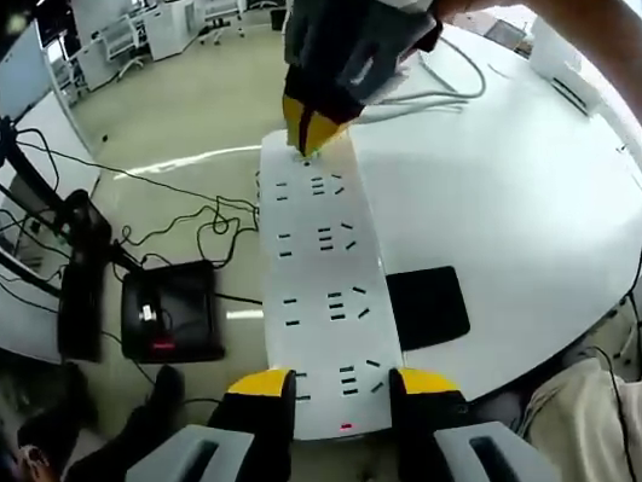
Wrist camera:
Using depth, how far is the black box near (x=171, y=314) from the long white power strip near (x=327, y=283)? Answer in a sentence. The straight-line distance between the black box near (x=171, y=314) and the long white power strip near (x=327, y=283) is 88.8 cm.
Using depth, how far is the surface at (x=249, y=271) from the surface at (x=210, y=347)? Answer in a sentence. The straight-line distance between the surface at (x=249, y=271) and the surface at (x=210, y=347) is 32.4 cm.
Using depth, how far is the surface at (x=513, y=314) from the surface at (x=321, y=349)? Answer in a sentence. The straight-line distance between the surface at (x=513, y=314) and the surface at (x=321, y=349) is 14.9 cm.
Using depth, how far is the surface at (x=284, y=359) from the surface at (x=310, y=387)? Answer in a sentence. The straight-line distance between the surface at (x=284, y=359) and the surface at (x=310, y=387) is 2.0 cm.
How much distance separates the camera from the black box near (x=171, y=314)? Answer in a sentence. The distance between the lens and the black box near (x=171, y=314) is 79.0 cm.
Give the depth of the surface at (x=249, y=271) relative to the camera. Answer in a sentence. The surface at (x=249, y=271) appears at a camera distance of 94.0 cm.
